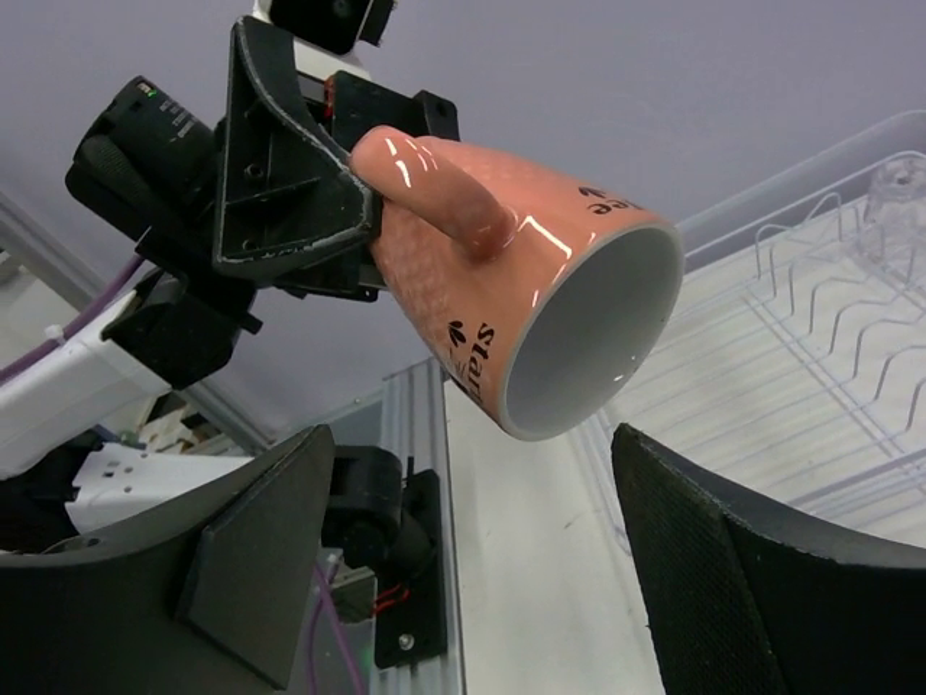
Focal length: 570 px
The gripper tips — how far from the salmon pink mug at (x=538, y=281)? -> Approximately 1.8 inches.
